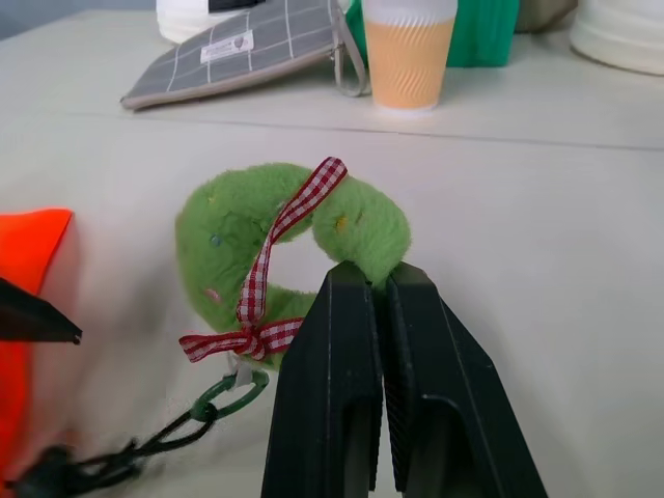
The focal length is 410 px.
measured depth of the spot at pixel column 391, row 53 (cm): 30.4
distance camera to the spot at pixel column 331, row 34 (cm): 35.1
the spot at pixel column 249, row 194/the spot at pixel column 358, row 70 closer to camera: spot at pixel column 249, row 194
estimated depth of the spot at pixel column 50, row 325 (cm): 14.5
